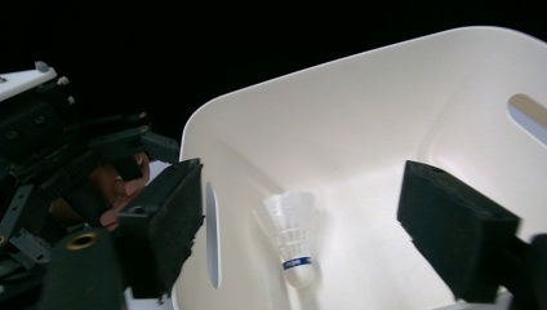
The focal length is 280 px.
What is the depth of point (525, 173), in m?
0.23
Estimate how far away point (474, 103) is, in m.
0.26
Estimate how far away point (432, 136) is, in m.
0.30
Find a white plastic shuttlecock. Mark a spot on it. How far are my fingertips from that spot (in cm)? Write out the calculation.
Where the fingertips would meet: at (295, 171), depth: about 11.2 cm
White plastic shuttlecock: at (285, 211), depth: about 27.8 cm
Ahead = object depth - fingertip depth = 27.8 - 11.2 = 16.6 cm
Right of the fingertips: about 0.4 cm
Down from the fingertips: about 4.9 cm
Straight-line distance = sqrt(ahead^2 + right^2 + down^2) = sqrt(16.6^2 + 0.4^2 + 4.9^2) = 17.3 cm
